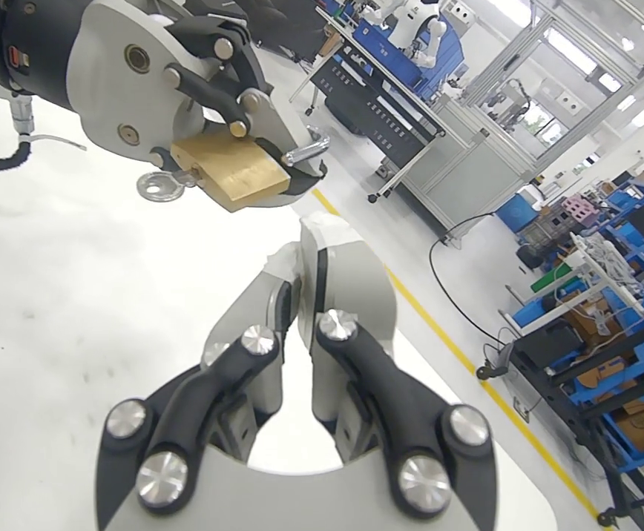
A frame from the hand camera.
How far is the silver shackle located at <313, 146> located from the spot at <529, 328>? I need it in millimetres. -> 3187 millimetres.
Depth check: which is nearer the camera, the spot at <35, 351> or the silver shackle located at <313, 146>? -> The silver shackle located at <313, 146>.
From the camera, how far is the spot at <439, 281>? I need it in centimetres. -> 265.2 centimetres.
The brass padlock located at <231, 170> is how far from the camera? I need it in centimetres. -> 16.5 centimetres.
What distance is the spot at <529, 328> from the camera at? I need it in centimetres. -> 288.2 centimetres.
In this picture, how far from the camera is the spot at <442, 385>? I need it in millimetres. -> 538 millimetres.
